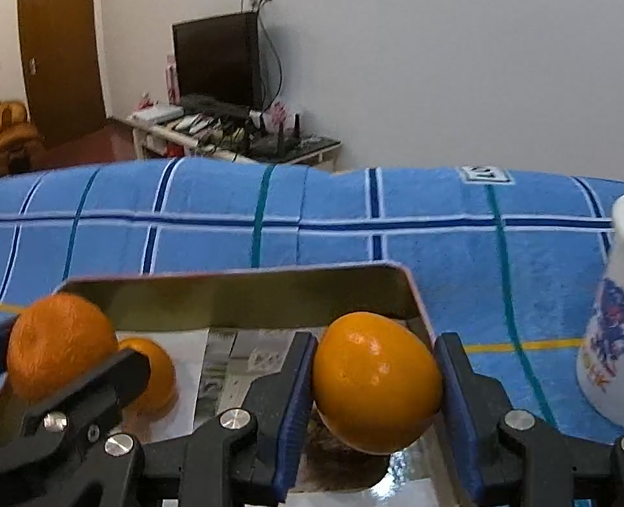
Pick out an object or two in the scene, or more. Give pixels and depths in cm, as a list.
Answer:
- smooth orange (377, 380): 9.3 cm

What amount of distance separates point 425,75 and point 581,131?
0.521 meters

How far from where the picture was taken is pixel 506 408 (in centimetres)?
7.7

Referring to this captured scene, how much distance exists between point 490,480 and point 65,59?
4.688 m

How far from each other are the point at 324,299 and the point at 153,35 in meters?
2.980

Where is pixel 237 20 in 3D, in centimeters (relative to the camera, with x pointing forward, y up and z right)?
(148.6, 99.3, -35.9)

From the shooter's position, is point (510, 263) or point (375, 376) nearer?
point (375, 376)

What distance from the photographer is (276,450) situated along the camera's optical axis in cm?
7.5

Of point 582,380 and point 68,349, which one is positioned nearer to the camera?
point 68,349

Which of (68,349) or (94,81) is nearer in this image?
(68,349)

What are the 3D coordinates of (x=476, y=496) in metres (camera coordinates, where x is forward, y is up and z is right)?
(0.061, -0.048, 0.030)

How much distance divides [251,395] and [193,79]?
2.163 meters

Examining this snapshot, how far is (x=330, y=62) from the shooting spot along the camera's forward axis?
1.396m

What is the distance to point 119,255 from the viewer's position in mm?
259

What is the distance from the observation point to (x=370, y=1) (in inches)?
45.13

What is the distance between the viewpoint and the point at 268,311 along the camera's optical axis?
21.9 centimetres

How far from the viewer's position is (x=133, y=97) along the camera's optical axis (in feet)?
10.264

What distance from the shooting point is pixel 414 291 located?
17.9cm
